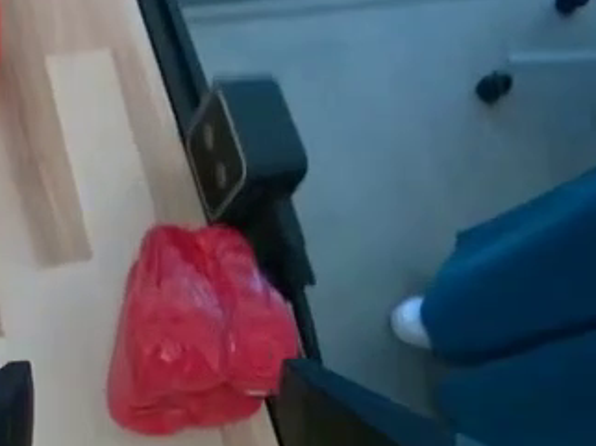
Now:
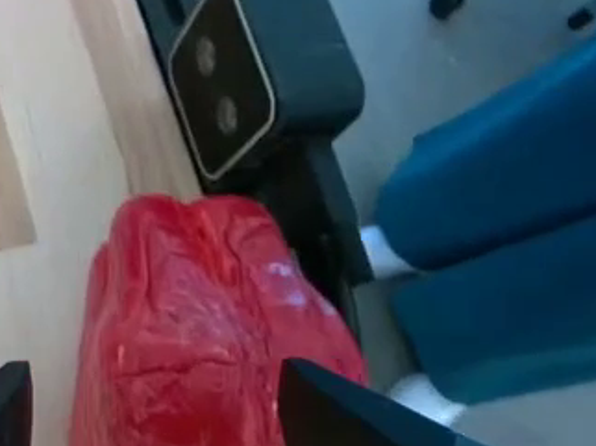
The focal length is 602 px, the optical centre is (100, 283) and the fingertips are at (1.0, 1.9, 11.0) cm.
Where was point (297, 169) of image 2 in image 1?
[268, 212]
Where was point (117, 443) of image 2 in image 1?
[139, 392]
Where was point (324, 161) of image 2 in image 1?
[285, 208]
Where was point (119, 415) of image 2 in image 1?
[141, 374]
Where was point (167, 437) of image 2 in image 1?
[173, 389]
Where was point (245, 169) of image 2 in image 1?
[237, 213]
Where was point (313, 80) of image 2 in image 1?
[271, 152]
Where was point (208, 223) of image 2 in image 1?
[202, 241]
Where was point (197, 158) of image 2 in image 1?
[205, 204]
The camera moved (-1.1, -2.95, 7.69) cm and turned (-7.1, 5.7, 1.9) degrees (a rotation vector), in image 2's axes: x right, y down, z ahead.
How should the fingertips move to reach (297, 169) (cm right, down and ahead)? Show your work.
In image 1: (268, 212)
Lens distortion: small
With the camera's turn undone = (268, 212) rotated by (7.1, -5.7, -1.9) degrees = (204, 133)
Parallax in x = 204 - 297 = -93 px
Pixels from centre = 204 - 100 = 104 px
Depth = (focal length * move right - pixels from centre * move ahead) / parallax = (602 * (-1.1) - 104 * 7.69) / (-93) = (-662.2 - 799.76) / (-93) = -1461.96 / (-93) = 15.7 cm
Right of the camera = (x - centre x) * depth / focal length = (297 - 100) * 15.7 / 602 = 5.1 cm
Down from the camera = (y - centre y) * depth / focal length = (169 - 283) * 15.7 / 602 = -3.0 cm
Offset = (right, down, depth) - fingertips = (5.1, -3.0, 15.7) - (1.0, 1.9, 11.0) = (4.1, -4.9, 4.7) cm
Between the fingers? no
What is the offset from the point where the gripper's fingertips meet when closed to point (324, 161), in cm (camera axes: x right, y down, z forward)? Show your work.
In image 1: (285, 208)
Lens distortion: small
With the camera's turn undone = (285, 208) rotated by (7.1, -5.7, -1.9) degrees = (221, 128)
Parallax in x = 221 - 324 = -103 px
Pixels from centre = 221 - 100 = 121 px
Depth = (focal length * move right - pixels from centre * move ahead) / parallax = (602 * (-1.1) - 121 * 7.69) / (-103) = (-662.2 - 930.49) / (-103) = -1592.69 / (-103) = 15.5 cm
Right of the camera = (x - centre x) * depth / focal length = (324 - 100) * 15.5 / 602 = 5.8 cm
Down from the camera = (y - centre y) * depth / focal length = (161 - 283) * 15.5 / 602 = -3.1 cm
Offset = (right, down, depth) - fingertips = (5.8, -3.1, 15.5) - (1.0, 1.9, 11.0) = (4.8, -5.0, 4.5) cm
Between the fingers? no
